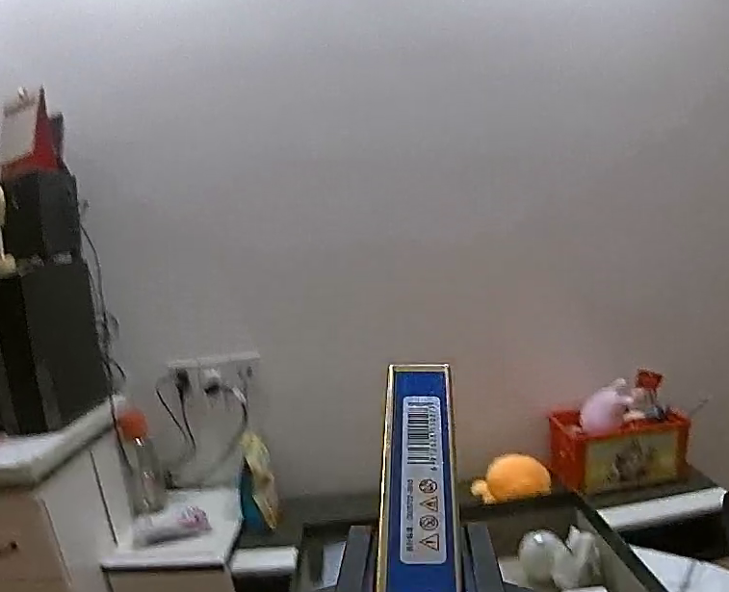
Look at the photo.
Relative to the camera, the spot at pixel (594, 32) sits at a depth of 4.7 ft.
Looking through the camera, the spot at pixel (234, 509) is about 4.4 ft away.
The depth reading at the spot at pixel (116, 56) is 4.7 ft.
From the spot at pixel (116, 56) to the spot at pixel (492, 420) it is 4.6 ft.
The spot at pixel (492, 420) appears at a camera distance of 4.9 ft.
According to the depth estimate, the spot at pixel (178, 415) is 4.8 ft from the camera.
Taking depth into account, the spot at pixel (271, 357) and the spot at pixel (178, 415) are 1.0 ft apart.
